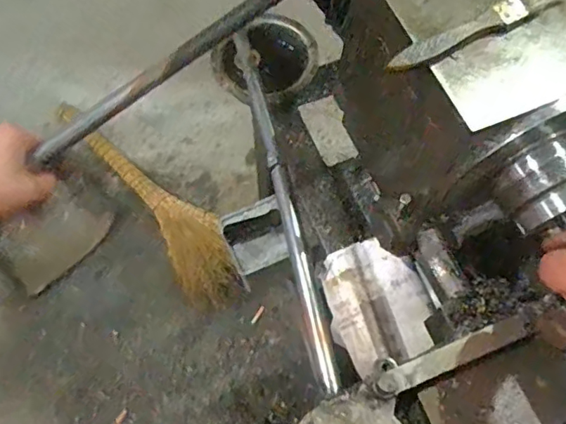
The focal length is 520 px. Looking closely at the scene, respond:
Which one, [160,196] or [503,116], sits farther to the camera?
[160,196]

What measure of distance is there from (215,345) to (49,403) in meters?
0.431

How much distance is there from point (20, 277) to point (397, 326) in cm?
115.2

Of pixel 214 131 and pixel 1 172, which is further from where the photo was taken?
pixel 214 131

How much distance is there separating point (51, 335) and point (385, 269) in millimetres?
1072

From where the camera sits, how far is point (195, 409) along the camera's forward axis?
1.246 meters

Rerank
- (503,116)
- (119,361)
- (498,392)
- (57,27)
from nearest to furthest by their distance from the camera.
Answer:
1. (503,116)
2. (498,392)
3. (57,27)
4. (119,361)

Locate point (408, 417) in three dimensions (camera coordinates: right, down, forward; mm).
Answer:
(101, 164, 417)

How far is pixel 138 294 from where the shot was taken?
1.402m

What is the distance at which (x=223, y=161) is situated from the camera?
1.557 m

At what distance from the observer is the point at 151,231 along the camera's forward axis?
1.453m

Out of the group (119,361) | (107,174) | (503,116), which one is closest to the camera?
(503,116)

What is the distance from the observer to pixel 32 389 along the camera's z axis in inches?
51.21

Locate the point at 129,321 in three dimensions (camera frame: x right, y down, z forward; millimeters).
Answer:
(-405, 290, 1377)

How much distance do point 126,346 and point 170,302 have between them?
0.156m

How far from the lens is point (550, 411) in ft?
1.348

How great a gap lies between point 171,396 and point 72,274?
43.4cm

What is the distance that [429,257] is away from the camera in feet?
1.638

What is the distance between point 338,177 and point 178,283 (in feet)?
2.747

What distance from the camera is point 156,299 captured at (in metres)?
1.394

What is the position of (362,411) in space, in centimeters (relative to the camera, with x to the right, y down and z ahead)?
(6.0, 15.2, 39.7)

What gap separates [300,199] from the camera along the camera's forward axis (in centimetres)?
66.6

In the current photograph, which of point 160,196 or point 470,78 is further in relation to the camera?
point 160,196
